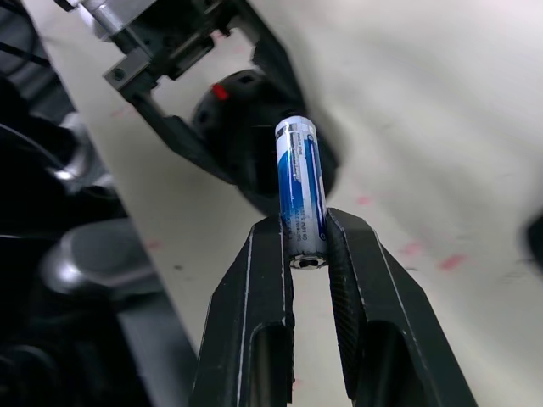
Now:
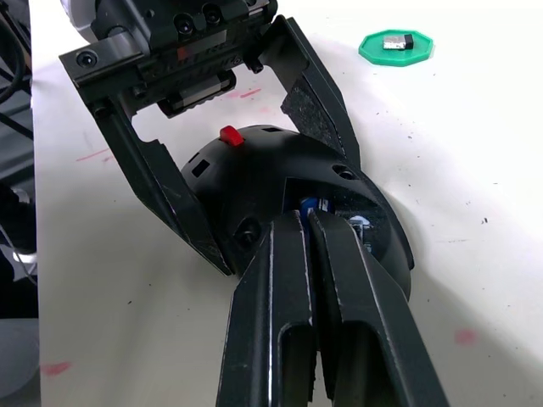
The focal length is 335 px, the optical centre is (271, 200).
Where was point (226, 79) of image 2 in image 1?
[207, 45]
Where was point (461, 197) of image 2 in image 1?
[373, 112]
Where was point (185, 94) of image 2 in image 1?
[181, 65]
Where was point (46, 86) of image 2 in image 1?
[58, 42]
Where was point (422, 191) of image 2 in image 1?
[348, 111]
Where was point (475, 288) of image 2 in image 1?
[372, 172]
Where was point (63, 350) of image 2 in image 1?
[150, 236]
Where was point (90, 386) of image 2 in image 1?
[171, 250]
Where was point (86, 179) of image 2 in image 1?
[124, 128]
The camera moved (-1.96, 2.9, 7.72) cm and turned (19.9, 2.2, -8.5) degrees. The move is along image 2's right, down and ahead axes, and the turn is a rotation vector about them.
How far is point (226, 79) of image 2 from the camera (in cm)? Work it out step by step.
Match in image 1: (207, 45)
Lens distortion: small
With the camera's turn undone = (207, 45) rotated by (-19.9, -2.2, 8.5) degrees = (214, 162)
Disparity in y = 162 − 79 = 83 px
Pixels from centre = 162 − 200 = -38 px
Depth = (focal length × move down − pixels from centre × move ahead) / disparity = (335 × 2.9 − (-38) × 7.72) / 83 = (971.5 − (-293.36)) / 83 = 1264.86 / 83 = 15.2 cm
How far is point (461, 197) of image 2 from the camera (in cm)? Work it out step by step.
Match in image 1: (373, 112)
Lens distortion: small
With the camera's turn undone = (373, 112) rotated by (-19.9, -2.2, 8.5) degrees = (360, 245)
Disparity in x = 360 − 461 = -101 px
Pixels from centre = 360 − 271 = 89 px
Depth = (focal length × move right − pixels from centre × move ahead) / disparity = (335 × (-1.96) − 89 × 7.72) / (-101) = (-656.6 − 687.08) / (-101) = -1343.68 / (-101) = 13.3 cm
